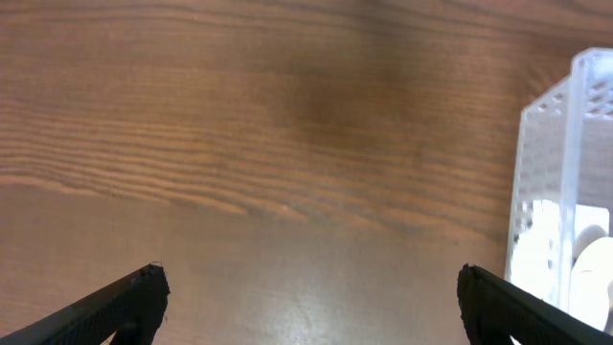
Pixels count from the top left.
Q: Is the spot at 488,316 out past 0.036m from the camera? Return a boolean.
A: true
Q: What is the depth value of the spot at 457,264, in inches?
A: 10.9
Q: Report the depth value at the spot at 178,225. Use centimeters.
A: 30.6
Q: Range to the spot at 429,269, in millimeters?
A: 278
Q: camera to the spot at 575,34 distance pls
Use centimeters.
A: 29.3
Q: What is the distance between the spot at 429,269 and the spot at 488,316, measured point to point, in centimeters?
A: 21.5
